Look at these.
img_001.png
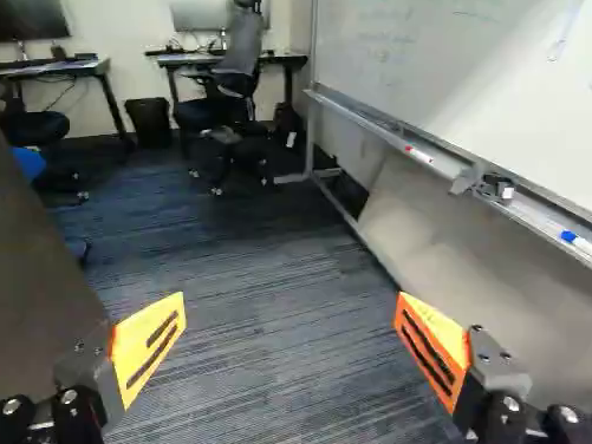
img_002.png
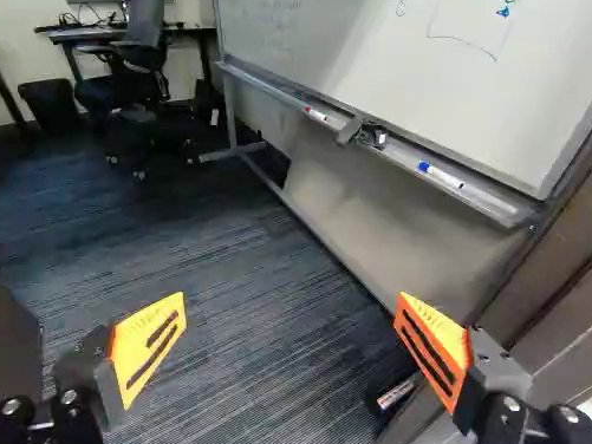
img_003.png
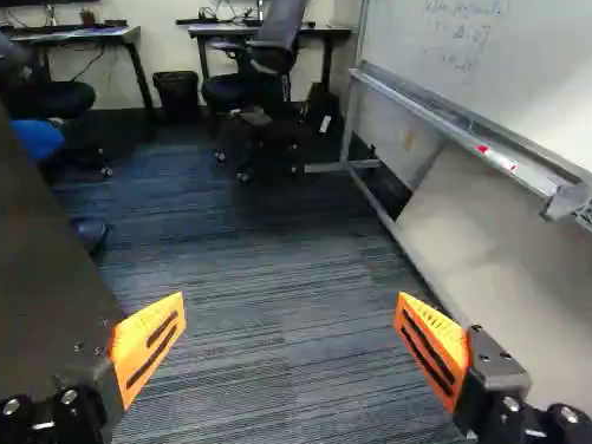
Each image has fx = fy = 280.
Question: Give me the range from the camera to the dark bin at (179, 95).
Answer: 2.55 m.

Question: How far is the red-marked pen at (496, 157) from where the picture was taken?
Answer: 0.76 m.

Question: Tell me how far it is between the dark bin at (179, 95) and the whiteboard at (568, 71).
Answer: 2.67 m.

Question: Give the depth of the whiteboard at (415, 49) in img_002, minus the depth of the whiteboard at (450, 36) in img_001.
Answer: -0.12 m.

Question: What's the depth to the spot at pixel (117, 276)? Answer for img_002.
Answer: 1.25 m.

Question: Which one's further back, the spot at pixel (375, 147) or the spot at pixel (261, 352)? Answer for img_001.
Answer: The spot at pixel (375, 147).

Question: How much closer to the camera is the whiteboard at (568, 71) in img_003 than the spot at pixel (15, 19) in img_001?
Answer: 1.38 m.

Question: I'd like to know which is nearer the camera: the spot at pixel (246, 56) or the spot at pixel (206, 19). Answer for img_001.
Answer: The spot at pixel (246, 56).

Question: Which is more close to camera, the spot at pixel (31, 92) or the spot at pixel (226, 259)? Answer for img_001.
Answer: The spot at pixel (226, 259).

